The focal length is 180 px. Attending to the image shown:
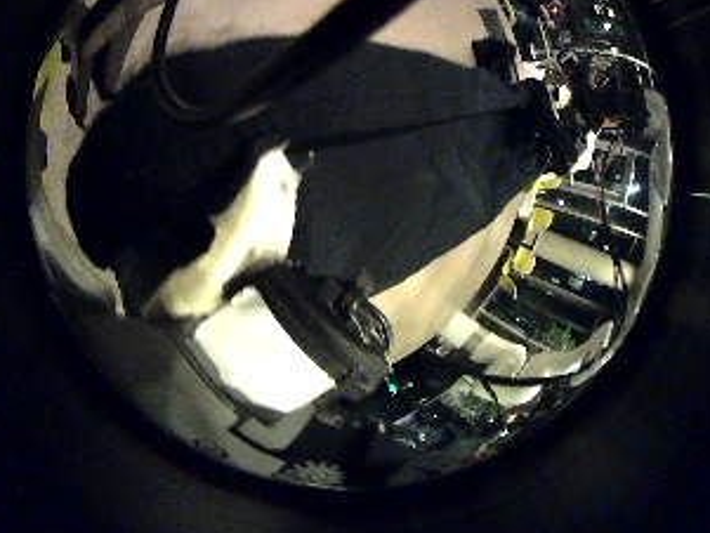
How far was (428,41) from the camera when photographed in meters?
0.062

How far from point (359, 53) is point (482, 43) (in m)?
0.206

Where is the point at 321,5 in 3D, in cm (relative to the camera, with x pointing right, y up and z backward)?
(-2.2, 15.3, -2.4)

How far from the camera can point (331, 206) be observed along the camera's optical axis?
0.366 feet

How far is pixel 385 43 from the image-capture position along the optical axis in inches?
2.23

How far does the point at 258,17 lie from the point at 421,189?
181 mm

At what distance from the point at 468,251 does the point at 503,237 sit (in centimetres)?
21.6

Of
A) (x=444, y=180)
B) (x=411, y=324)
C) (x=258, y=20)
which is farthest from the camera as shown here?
(x=411, y=324)

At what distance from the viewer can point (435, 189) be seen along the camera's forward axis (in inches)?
5.83

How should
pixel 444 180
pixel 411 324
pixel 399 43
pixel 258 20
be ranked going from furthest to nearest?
1. pixel 411 324
2. pixel 444 180
3. pixel 399 43
4. pixel 258 20

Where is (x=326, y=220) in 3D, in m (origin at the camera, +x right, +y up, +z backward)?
(-0.019, 0.029, -0.116)

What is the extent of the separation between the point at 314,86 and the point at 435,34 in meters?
0.153

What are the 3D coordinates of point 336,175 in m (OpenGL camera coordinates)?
(-0.012, 0.054, -0.100)

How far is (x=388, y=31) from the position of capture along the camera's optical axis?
5.0 cm

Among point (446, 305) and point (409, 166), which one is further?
point (446, 305)

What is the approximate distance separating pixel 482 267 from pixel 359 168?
1.366ft

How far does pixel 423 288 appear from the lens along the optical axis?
26.8 cm

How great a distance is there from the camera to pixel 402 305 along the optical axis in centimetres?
26.3

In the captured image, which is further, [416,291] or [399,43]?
[416,291]

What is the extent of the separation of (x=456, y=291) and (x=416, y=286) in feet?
0.540

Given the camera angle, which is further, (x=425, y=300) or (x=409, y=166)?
(x=425, y=300)

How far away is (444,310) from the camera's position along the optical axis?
1.259 ft

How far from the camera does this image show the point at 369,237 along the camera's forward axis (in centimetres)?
14.1
